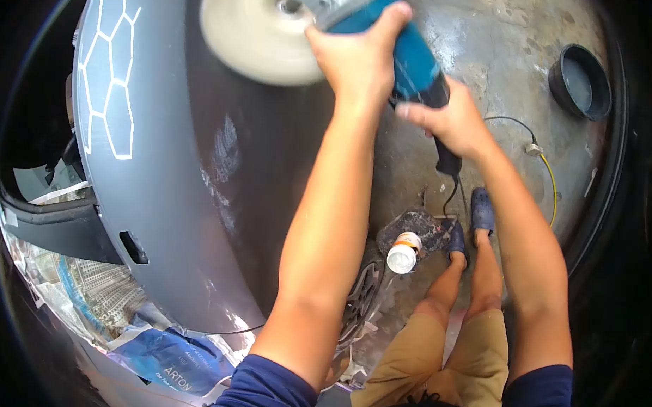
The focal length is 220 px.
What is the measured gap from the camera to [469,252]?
0.882m

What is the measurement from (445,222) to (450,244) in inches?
4.60

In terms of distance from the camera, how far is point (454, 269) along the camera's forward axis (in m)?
0.741

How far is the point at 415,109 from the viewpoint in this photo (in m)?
0.221

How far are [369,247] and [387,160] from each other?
417 mm

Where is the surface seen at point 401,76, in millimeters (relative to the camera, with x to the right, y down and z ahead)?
(82, -140, 200)

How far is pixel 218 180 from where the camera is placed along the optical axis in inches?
10.00

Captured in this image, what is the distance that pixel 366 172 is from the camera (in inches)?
8.76

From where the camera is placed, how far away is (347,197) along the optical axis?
21.7 cm

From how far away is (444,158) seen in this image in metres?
0.332

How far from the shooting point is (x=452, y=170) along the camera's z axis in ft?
1.107

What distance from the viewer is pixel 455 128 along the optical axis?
0.708 ft

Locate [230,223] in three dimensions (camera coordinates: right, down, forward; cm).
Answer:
(-13.5, 2.7, 28.6)

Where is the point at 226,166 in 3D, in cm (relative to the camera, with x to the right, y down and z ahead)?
(-13.0, -4.9, 26.2)
